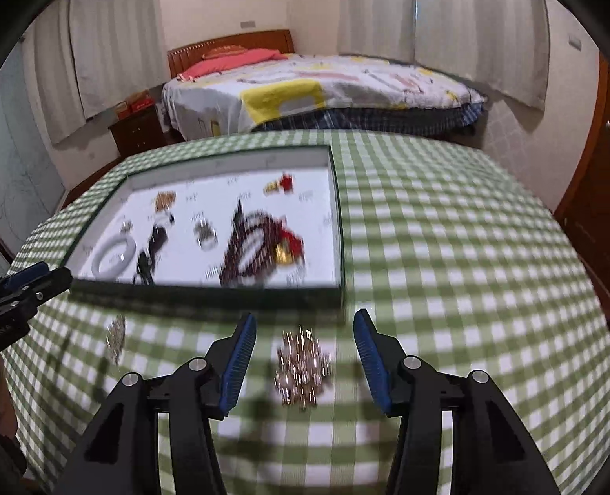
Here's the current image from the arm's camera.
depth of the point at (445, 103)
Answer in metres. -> About 0.806 metres.
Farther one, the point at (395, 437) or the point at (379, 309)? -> Probably the point at (379, 309).
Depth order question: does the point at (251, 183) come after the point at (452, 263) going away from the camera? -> Yes.
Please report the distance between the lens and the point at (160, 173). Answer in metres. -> Approximately 0.306 metres.
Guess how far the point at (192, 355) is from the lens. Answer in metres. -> The point at (192, 355) sits about 0.149 metres away.
